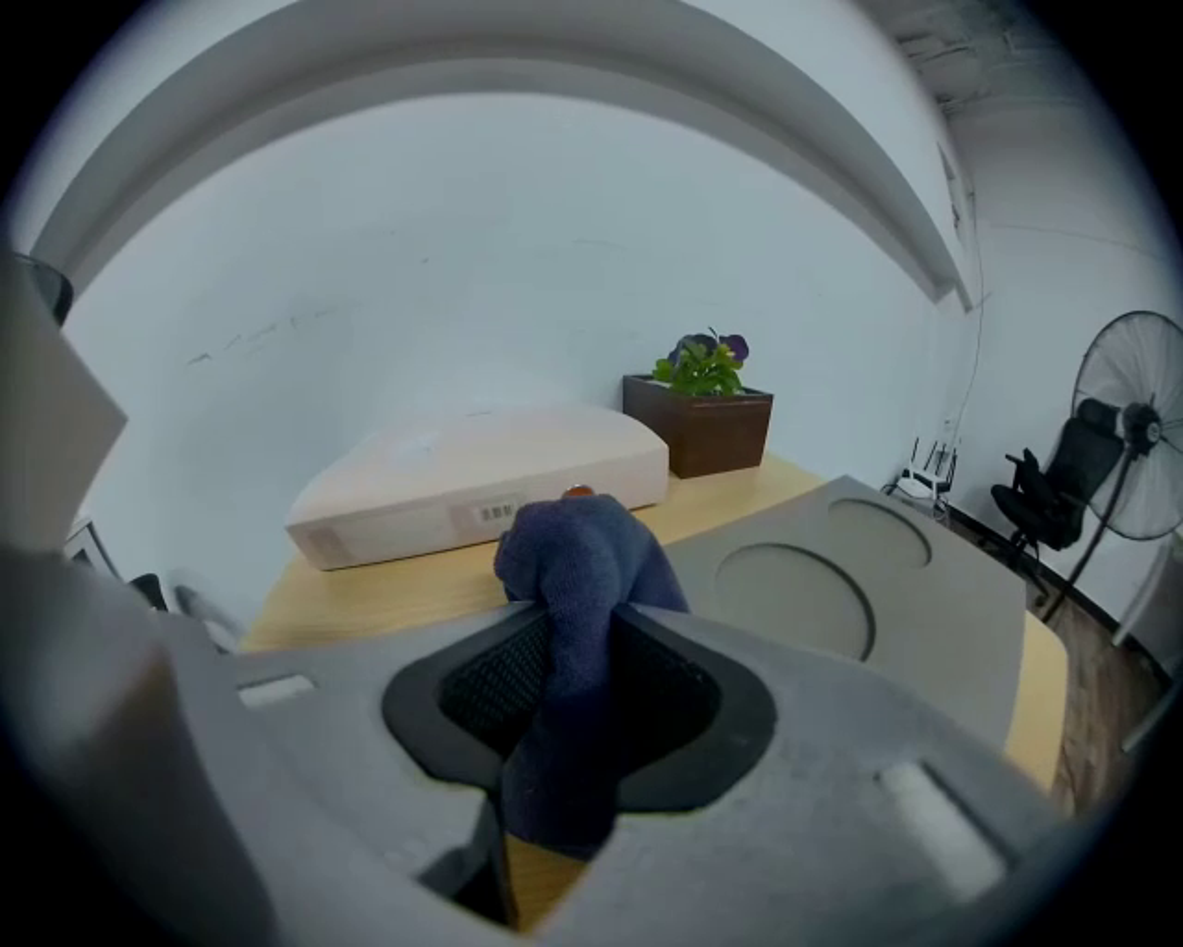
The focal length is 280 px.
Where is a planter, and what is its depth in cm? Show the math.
Location: (716, 431)
Edges: (686, 478), (697, 395)
Span in pixels = √((697 - 686)² + (478 - 395)²) = 84 px
Real span ≈ 9.5 cm
Depth = focal length × real span / span in pixels = 280 × 9.5 / 84 = 31.7 cm
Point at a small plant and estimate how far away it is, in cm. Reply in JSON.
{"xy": [705, 363], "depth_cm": 30.2}
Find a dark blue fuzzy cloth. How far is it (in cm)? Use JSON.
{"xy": [581, 557], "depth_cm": 9.8}
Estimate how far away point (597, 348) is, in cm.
42.3
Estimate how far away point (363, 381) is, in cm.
33.9
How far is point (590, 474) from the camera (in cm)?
22.2
